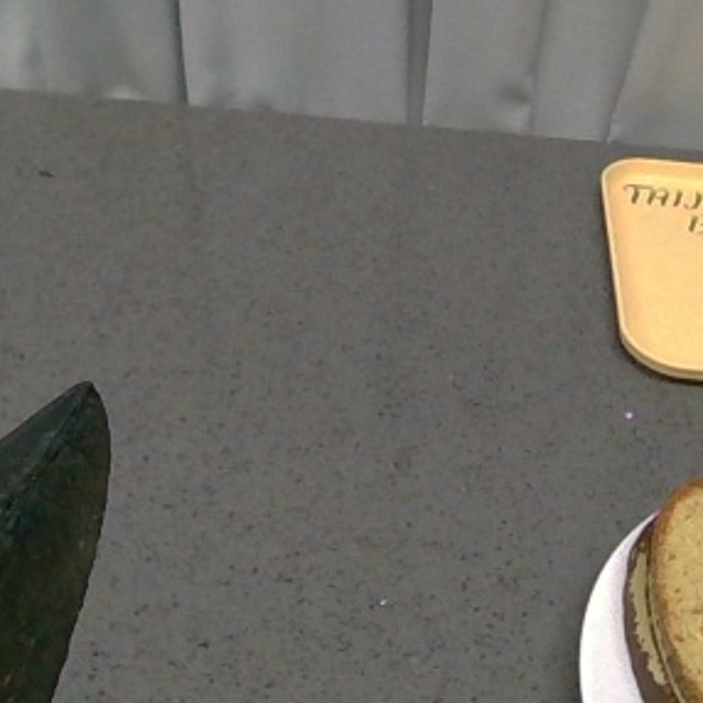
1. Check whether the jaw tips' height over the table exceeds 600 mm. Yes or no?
no
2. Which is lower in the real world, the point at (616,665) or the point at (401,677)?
the point at (401,677)
